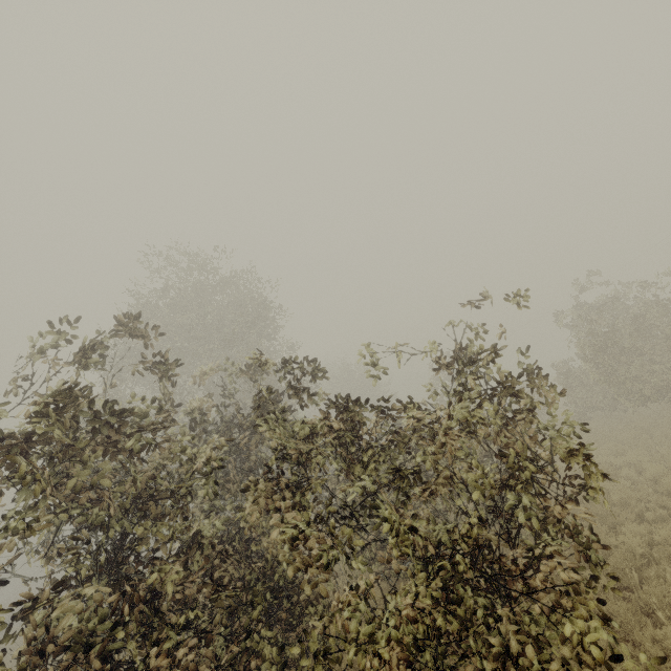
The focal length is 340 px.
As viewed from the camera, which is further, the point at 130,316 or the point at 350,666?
the point at 130,316

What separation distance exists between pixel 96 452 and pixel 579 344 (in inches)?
715

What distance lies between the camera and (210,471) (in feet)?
13.5

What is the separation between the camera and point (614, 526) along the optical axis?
8508 mm

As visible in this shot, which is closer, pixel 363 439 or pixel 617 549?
pixel 363 439

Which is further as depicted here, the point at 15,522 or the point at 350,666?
the point at 350,666

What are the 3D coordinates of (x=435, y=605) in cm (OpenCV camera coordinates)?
(121, 325, 404)

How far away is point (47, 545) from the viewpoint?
5355 mm

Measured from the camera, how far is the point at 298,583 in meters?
6.95

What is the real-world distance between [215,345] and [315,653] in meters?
14.7

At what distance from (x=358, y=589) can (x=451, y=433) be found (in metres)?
2.31

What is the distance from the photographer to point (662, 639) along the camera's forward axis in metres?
5.09

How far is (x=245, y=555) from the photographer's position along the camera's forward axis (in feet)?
22.5

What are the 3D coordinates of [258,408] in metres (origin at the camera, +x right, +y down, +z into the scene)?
(-1.12, 1.06, 4.86)

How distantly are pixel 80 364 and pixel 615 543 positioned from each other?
11168 millimetres

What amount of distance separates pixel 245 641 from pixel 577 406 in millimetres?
22391

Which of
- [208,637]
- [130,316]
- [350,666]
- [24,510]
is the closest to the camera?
[350,666]

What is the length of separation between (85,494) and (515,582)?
5414 millimetres

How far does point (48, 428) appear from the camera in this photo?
12.2 feet

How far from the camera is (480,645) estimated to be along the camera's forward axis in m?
3.60

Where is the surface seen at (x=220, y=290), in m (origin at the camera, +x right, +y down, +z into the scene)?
(-6.47, -2.51, 18.91)

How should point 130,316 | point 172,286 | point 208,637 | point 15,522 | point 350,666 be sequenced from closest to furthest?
point 15,522 < point 350,666 < point 208,637 < point 130,316 < point 172,286
